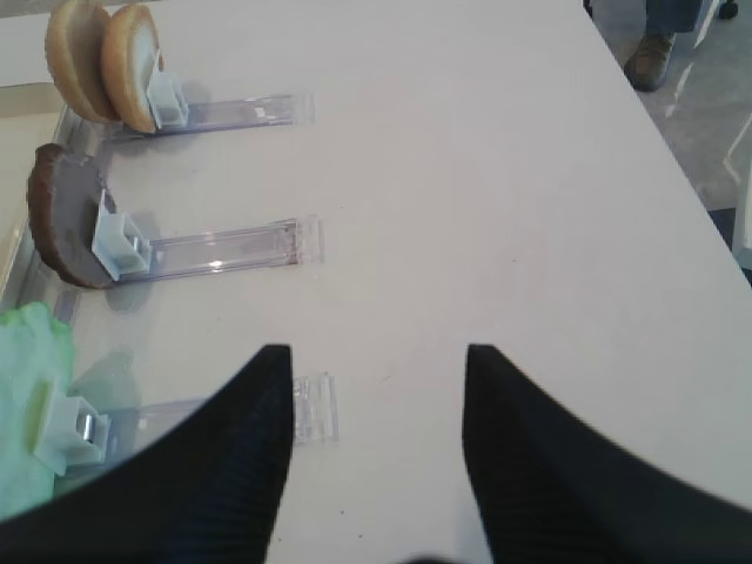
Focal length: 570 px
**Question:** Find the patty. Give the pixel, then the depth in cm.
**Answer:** column 65, row 217, 33.2 centimetres

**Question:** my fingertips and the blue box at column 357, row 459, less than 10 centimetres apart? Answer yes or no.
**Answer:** no blue box in this image

